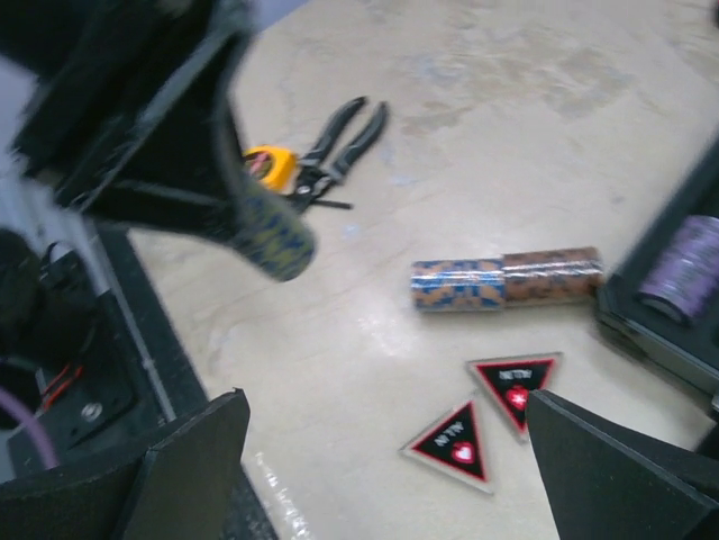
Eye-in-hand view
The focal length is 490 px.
Looking at the fingertips, which is closer: the triangular marker at (x=446, y=449) or the handle at (x=310, y=160)? Answer in a sentence. The triangular marker, it's closer.
Lateral shift needed to align the end effector with the yellow tape measure at (x=271, y=160)? Tell me briefly. 11.6cm left, roughly.
What's the approach distance from the fingertips to the yellow tape measure at (x=271, y=160)? Tell me briefly. 35.6cm.
